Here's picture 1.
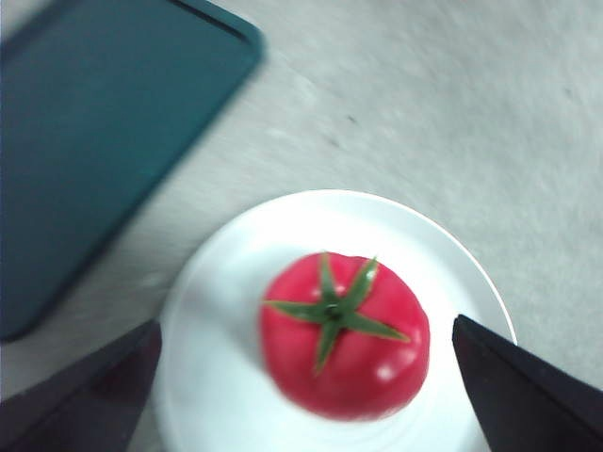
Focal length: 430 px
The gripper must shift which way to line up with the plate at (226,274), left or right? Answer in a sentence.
With the gripper as reference, the plate at (226,274) sits to the left.
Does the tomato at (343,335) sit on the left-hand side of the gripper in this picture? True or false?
False
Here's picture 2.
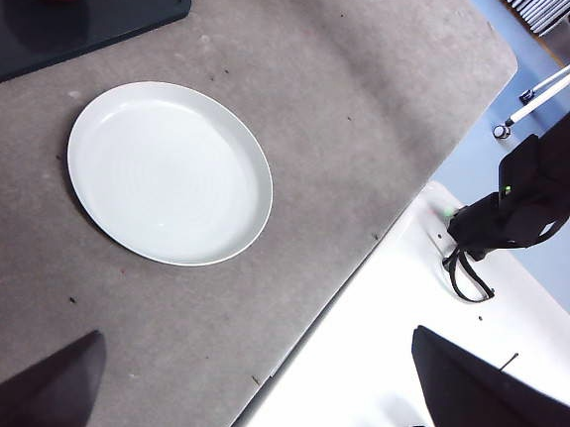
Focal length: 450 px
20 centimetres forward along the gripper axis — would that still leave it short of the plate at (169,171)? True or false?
True
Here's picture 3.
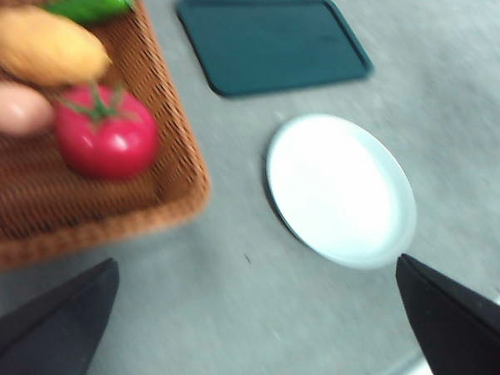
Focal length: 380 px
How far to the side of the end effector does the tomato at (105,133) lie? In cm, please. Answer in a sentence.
The lateral move that lines the hand up with the tomato at (105,133) is 12.1 centimetres to the left.
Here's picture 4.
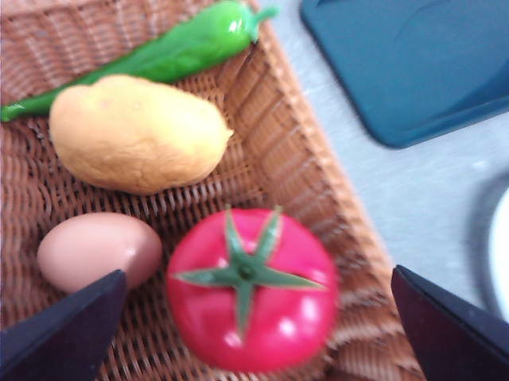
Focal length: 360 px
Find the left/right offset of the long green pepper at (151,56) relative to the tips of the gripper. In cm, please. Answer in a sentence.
The left/right gap between the gripper fingers and the long green pepper at (151,56) measures 7.0 centimetres to the left.
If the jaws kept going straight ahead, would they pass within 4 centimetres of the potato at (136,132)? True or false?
False
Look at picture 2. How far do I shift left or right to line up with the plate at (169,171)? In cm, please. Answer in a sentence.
The left-right offset of the plate at (169,171) with respect to the end effector is 8.6 centimetres to the left.
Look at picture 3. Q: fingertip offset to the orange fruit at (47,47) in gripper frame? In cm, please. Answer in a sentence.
The end effector reaches the orange fruit at (47,47) with its fingertips after moving 18.4 centimetres to the left, 6.1 centimetres up and 24.1 centimetres forward.
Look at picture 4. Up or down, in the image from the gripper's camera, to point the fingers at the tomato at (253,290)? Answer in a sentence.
In the gripper's camera frame, the direction toward the tomato at (253,290) is down.
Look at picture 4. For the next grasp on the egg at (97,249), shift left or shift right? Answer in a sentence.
To line up with the egg at (97,249), the gripper must shift left.
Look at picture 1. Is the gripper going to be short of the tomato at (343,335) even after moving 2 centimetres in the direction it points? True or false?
True
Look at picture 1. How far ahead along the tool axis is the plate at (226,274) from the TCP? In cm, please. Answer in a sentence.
The approach depth from the fingertips to the plate at (226,274) is about 11.9 centimetres.
